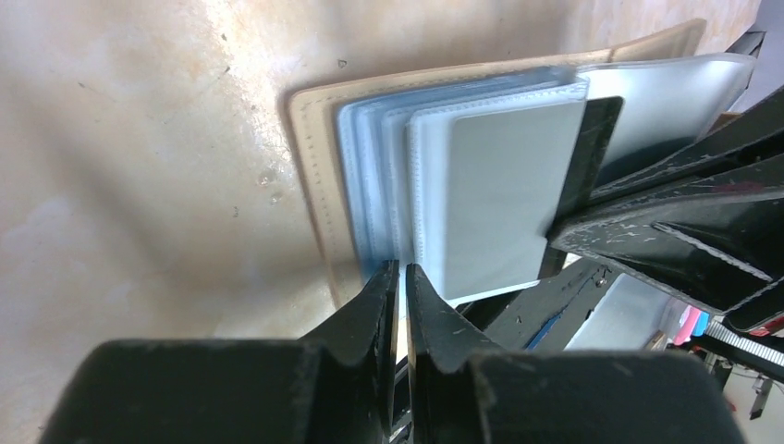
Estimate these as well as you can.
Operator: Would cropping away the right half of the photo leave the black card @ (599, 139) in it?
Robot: No
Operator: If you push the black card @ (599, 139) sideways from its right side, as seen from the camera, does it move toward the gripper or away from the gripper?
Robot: Toward the gripper
